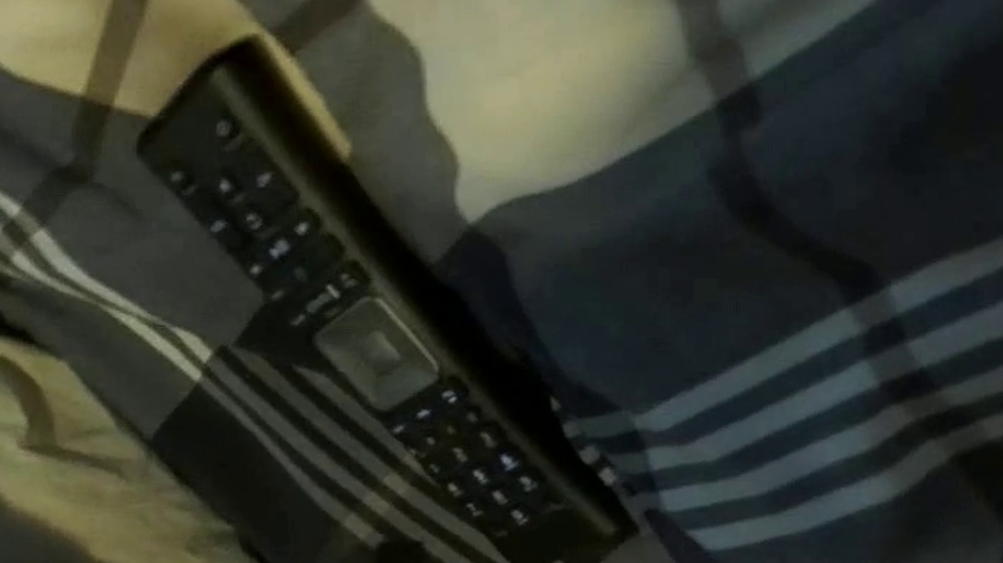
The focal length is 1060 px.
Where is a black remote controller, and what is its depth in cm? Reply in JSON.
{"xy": [363, 318], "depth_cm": 32.8}
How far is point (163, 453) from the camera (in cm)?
39.1
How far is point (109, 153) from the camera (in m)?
0.345
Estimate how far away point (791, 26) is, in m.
0.189
